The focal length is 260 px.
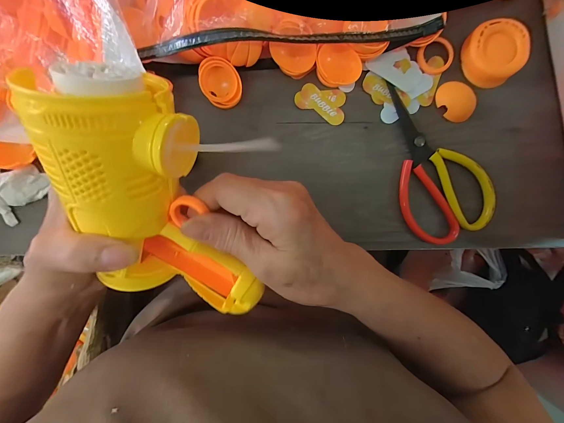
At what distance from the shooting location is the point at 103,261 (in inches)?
5.35

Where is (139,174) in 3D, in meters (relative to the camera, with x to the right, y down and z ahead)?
(-0.070, -0.018, 0.128)

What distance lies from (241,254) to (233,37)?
169 millimetres

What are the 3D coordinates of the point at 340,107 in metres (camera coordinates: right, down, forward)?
(0.060, -0.107, 0.267)

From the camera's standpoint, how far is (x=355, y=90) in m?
0.267

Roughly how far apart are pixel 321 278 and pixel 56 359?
0.765 ft

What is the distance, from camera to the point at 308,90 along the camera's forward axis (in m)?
0.264

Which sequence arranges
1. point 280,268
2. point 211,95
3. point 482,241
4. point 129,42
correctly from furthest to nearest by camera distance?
point 482,241, point 211,95, point 129,42, point 280,268

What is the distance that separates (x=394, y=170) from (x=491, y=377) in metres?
0.189

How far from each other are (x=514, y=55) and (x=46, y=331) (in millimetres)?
470

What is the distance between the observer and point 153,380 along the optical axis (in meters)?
0.149

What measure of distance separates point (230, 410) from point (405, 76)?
0.316m

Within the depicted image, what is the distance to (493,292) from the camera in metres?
0.529

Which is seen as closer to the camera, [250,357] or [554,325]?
[250,357]

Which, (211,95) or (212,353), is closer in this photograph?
(212,353)

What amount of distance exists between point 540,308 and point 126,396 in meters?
0.615

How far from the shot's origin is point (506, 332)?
1.668 ft

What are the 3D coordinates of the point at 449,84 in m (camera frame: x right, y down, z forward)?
(0.172, -0.130, 0.265)

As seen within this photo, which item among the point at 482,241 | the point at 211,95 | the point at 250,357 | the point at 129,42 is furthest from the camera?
the point at 482,241

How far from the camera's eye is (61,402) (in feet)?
0.482

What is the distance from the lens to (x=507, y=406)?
0.615 ft

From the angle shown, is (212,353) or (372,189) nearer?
(212,353)

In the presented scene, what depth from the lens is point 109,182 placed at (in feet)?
0.402
